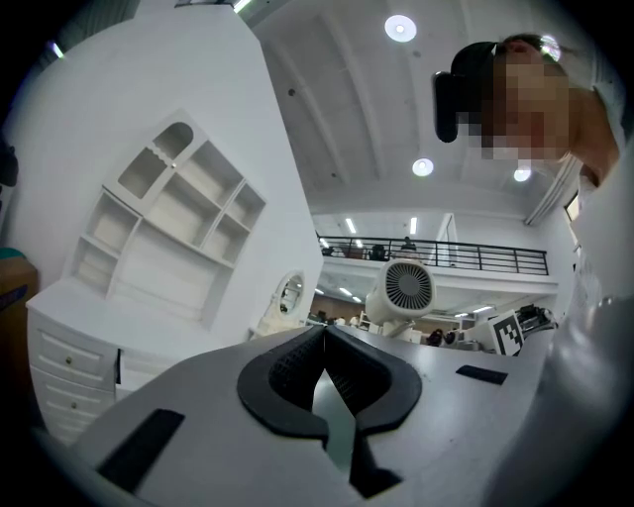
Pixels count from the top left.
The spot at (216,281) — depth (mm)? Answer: 1071 millimeters
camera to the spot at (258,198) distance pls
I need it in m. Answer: 1.199 meters
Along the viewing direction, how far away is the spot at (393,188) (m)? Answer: 4.788 meters
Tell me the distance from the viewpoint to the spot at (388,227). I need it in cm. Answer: 558.5 centimeters
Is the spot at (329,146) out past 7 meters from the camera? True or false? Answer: false
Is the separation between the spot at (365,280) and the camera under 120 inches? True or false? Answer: false
